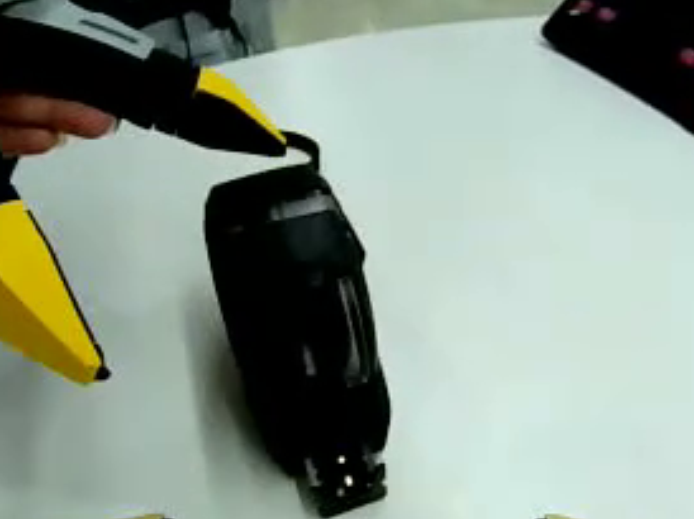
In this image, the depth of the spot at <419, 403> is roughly 204 millimeters.
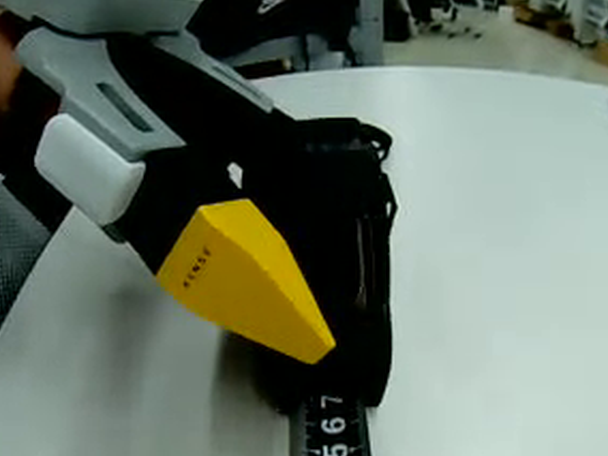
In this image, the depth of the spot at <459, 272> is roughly 220 millimeters.
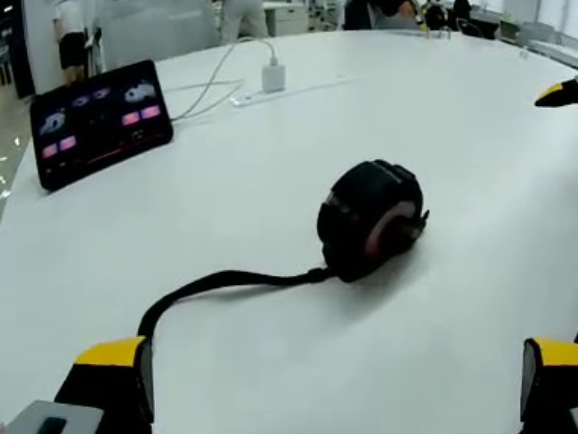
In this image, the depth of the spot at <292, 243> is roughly 289 millimeters.
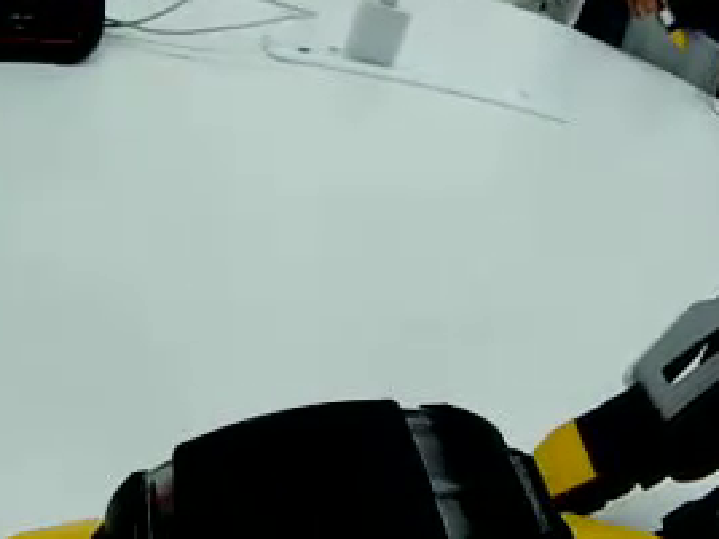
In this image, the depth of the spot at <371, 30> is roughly 440 millimeters.
